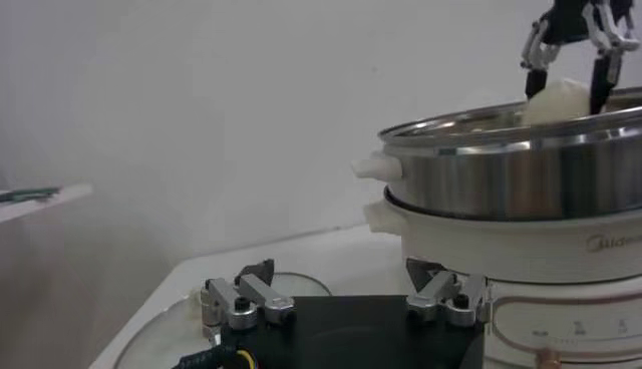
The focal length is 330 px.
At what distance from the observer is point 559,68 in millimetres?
688

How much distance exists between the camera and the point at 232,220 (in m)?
0.73

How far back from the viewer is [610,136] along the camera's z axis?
8.68 inches

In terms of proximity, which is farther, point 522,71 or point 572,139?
point 522,71

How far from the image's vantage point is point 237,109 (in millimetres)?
671

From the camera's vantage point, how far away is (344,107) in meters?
0.68

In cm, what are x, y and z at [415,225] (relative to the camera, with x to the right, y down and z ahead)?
(9.1, 3.7, 32.8)

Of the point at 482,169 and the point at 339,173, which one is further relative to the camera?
the point at 339,173

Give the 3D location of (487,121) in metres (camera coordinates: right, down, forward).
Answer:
(0.241, -0.097, 0.484)

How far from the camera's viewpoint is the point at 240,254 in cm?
70.1

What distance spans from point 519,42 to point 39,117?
97.9 cm

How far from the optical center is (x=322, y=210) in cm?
73.5

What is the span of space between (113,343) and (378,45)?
0.68 meters

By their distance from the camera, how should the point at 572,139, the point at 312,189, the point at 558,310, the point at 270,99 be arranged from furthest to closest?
the point at 312,189
the point at 270,99
the point at 558,310
the point at 572,139

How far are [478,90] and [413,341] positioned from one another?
68.1 cm

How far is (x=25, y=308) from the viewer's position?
737mm

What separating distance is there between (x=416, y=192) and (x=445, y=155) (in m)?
0.05

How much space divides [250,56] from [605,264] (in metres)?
0.62

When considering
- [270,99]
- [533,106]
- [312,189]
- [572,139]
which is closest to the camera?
[572,139]

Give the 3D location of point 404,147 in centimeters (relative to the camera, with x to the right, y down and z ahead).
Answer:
(7.8, -3.8, 31.8)

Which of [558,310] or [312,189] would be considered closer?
[558,310]

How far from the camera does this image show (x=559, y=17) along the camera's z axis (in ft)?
1.22

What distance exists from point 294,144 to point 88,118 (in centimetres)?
41.4
